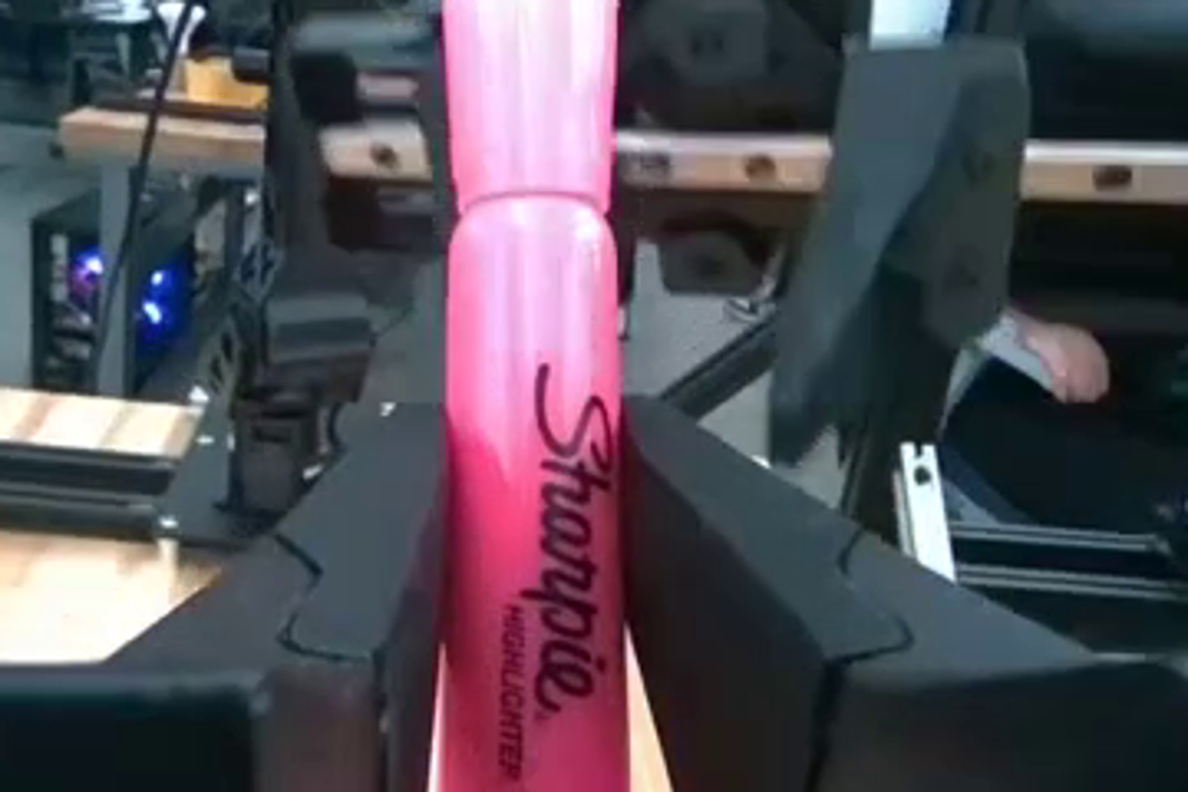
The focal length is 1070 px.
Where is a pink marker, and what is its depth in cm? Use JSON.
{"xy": [532, 691], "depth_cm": 8.9}
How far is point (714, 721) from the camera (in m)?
0.076
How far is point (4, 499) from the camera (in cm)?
63.9
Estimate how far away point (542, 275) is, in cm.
9.9
